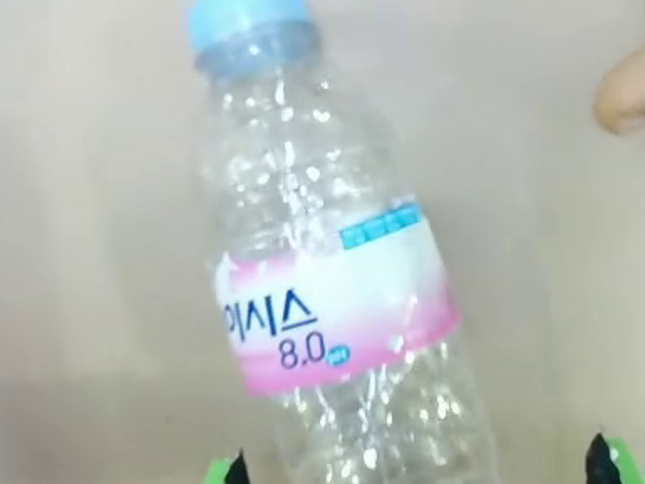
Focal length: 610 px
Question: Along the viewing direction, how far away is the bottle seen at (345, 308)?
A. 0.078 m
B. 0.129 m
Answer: B.

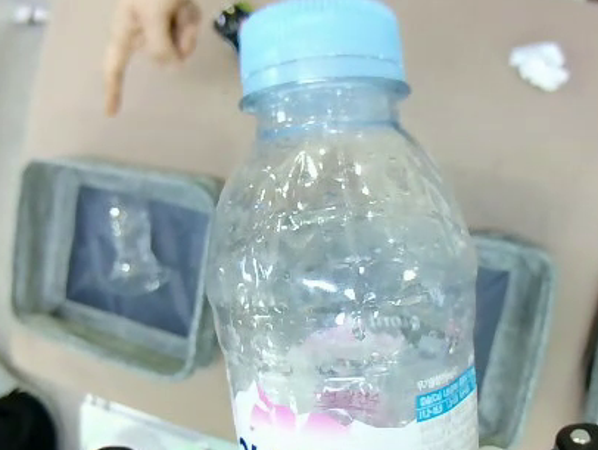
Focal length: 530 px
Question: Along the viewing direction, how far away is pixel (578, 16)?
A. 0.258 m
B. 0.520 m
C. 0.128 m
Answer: B.

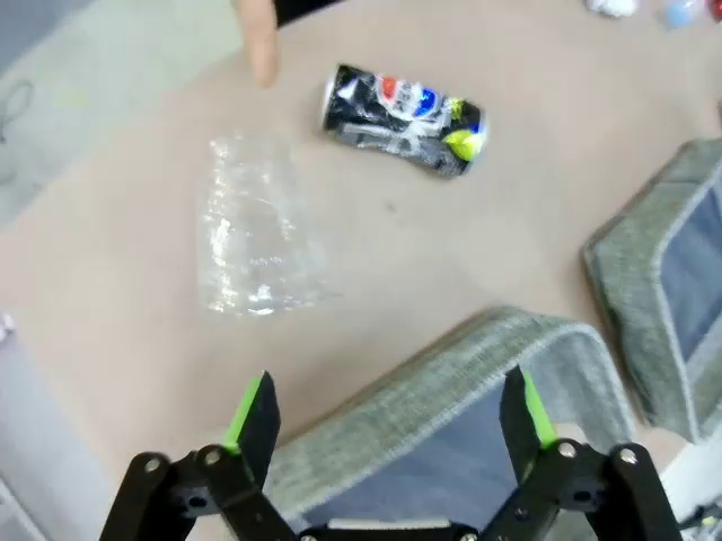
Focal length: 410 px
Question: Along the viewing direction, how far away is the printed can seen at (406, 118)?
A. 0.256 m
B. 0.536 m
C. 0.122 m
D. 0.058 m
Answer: A.

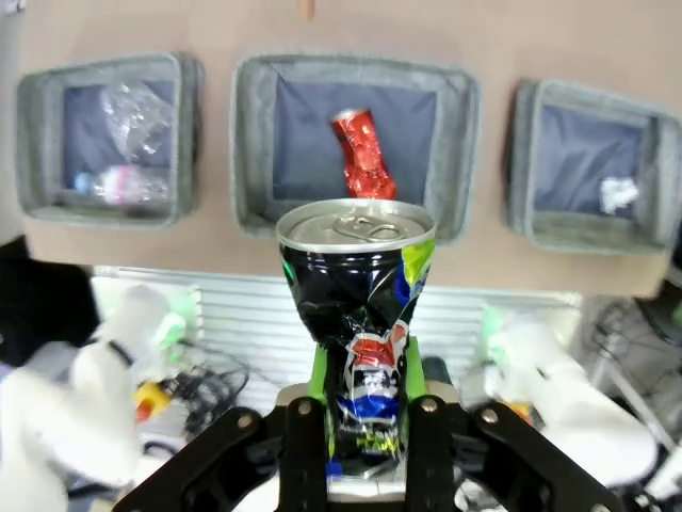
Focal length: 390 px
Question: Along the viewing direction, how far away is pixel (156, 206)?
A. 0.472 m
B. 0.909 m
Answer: A.

